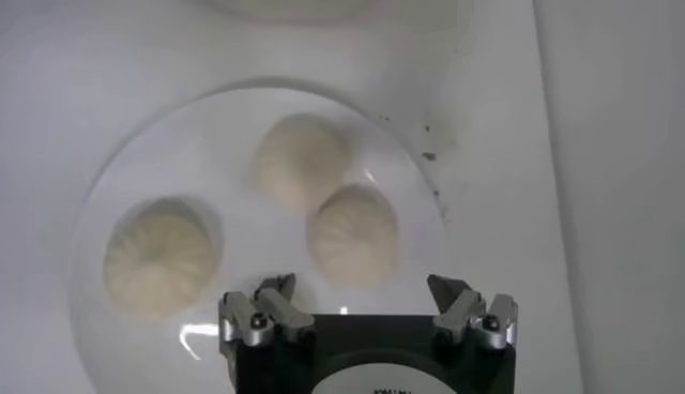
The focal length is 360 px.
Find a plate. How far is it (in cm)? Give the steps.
Location: (184, 162)
Opposite edges: (69, 300), (416, 168)
Span in the image = √((416 − 69)² + (300 − 168)²) = 371 px
Real span ≈ 30.2 cm
Distance from the camera = focal length × real span / span in the image = 360 × 30.2 / 371 = 29.3 cm
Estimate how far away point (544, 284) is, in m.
0.371
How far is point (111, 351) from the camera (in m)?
0.272
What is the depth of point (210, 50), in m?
0.334
